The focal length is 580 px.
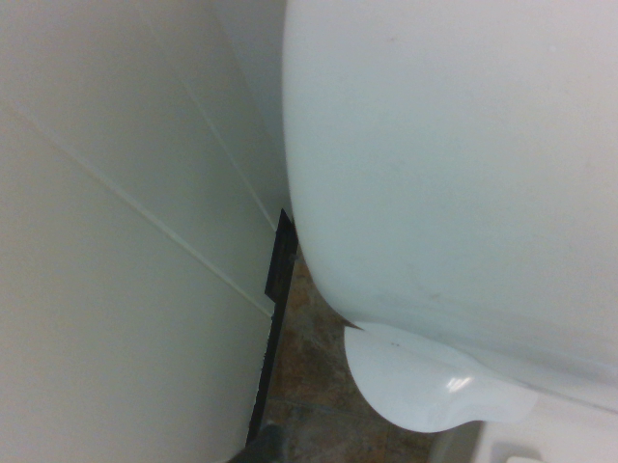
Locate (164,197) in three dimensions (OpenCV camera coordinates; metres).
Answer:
(-0.100, -0.020, 0.401)

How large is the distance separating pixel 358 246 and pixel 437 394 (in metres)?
0.06

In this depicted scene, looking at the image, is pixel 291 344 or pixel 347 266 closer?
pixel 347 266

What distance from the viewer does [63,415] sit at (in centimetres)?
32.2

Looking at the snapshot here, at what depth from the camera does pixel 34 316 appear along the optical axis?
0.29 m

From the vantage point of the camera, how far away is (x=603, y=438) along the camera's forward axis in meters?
0.45

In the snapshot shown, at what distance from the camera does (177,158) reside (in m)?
0.41

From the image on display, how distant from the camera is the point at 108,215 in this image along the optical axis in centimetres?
33.5

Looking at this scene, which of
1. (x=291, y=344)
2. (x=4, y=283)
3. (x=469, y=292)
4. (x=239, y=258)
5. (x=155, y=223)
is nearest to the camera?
(x=469, y=292)

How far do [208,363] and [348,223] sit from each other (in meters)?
0.42

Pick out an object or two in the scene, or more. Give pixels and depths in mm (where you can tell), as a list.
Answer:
- tank lid (455, 164)
- lever (424, 385): 191 mm

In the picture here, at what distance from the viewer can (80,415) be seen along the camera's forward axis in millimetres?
340

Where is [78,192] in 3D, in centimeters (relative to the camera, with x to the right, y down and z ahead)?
(-12.0, -1.7, 30.5)

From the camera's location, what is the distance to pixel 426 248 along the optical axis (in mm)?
156

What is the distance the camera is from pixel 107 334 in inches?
14.01

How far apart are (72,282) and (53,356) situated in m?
0.04

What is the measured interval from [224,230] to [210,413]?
0.617 ft

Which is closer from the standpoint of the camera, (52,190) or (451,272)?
(451,272)
